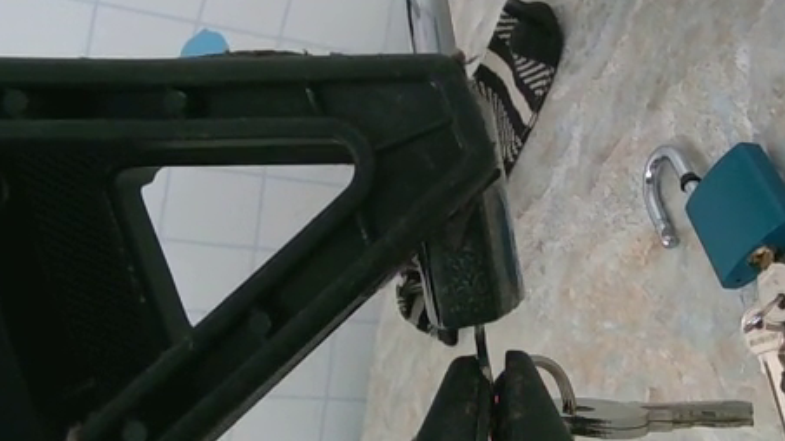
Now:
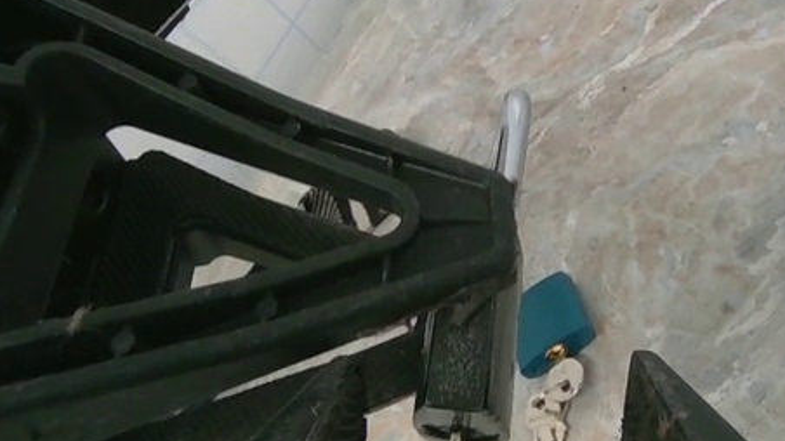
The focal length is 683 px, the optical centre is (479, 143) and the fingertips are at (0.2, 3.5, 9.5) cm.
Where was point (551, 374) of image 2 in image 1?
[761, 284]
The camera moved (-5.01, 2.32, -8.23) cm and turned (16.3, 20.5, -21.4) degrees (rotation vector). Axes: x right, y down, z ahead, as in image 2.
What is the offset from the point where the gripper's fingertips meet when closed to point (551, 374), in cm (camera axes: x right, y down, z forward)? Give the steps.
Same point in image 1: (761, 284)
Lens distortion: small
With the camera's turn undone = (761, 284) rotated by (-16.3, -20.5, 21.4) degrees = (413, 542)
Disparity in y = 542 − 374 = 168 px
Pixels from centre = 542 − 143 = 399 px
Depth = (focal length × move down − pixels from centre × move ahead) ÷ disparity = (683 × 2.32 − 399 × (-8.23)) ÷ 168 = (1584.56 − (-3283.77)) ÷ 168 = 4868.33 ÷ 168 = 29.0 cm
Right of the camera = (x − centre x) × depth ÷ focal length = (551 − 479) × 29.0 ÷ 683 = 3.1 cm
Down from the camera = (y − centre y) × depth ÷ focal length = (374 − 143) × 29.0 ÷ 683 = 9.8 cm
Offset = (right, down, depth) − fingertips = (3.1, 9.8, 29.0) − (0.2, 3.5, 9.5) = (2.9, 6.3, 19.5) cm
Is that point where the fingertips would close? no
